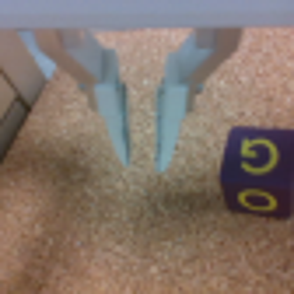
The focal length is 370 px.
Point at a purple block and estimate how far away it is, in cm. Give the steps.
Location: (257, 173)
Opposite edges: (257, 131), (257, 211)
Size in the image = 211 − 131 = 80 px
Actual size ≈ 4.2 cm
Depth = focal length × actual size ÷ size in the image = 370 × 4.2 ÷ 80 = 19.4 cm
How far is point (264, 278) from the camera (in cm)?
18.3
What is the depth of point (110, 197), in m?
0.238
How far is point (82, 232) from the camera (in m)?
0.228
